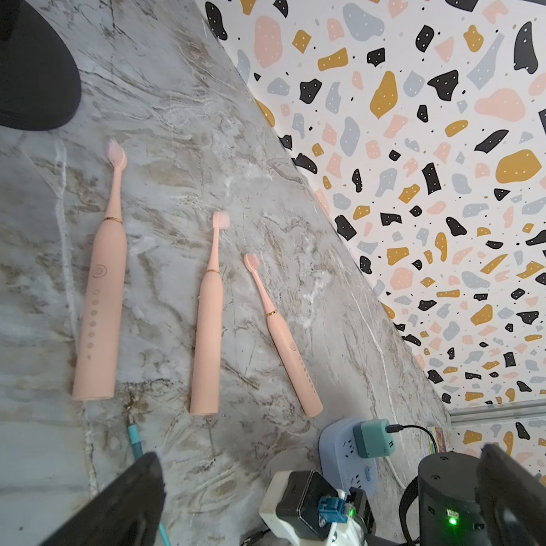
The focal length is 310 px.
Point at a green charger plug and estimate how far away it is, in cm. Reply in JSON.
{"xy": [374, 442], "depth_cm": 41.3}
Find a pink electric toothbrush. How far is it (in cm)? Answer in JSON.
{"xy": [208, 340], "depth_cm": 29.9}
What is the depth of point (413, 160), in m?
0.564
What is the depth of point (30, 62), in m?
0.245
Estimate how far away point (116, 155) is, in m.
0.280
